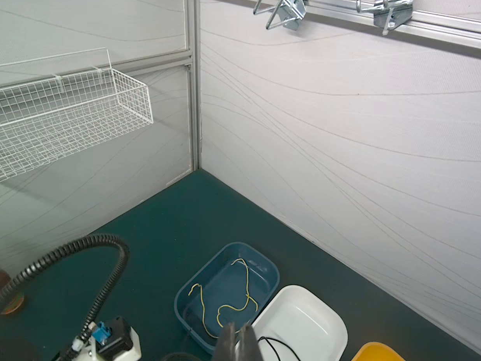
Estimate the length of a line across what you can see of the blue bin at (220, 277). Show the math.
Real span: about 24.5 cm
Edges: (189, 331), (265, 257)
Span in pixels = sqrt((265 - 189)^2 + (331 - 257)^2) = 106 px
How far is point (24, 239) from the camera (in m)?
0.665
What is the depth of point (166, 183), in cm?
98.6
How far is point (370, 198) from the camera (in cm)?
64.4
